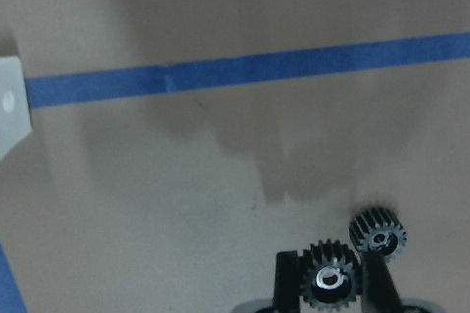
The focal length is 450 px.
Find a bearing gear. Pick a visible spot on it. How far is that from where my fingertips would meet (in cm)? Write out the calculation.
Where the fingertips would meet: at (329, 280), depth ≈ 16.0 cm
Bearing gear: at (329, 284), depth ≈ 13.9 cm
Forward = object depth - fingertip depth = 13.9 - 16.0 = -2.1 cm
Right of the fingertips ≈ -0.2 cm
Down from the fingertips ≈ -0.6 cm
Total distance = √(forward² + right² + down²) = √((-2.1)² + (-0.2)² + (-0.6)²) = 2.2 cm
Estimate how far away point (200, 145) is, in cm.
16.2
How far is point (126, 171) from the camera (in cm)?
16.0
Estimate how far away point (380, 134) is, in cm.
17.6
